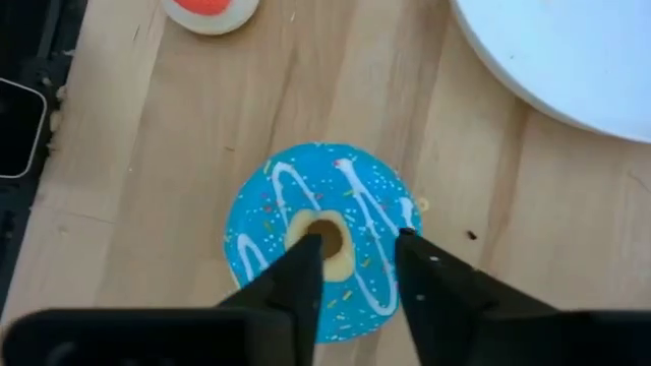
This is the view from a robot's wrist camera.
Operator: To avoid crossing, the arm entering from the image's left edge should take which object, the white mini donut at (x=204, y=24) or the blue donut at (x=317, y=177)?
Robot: the white mini donut
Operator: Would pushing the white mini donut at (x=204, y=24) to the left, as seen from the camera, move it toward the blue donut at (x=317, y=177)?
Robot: no
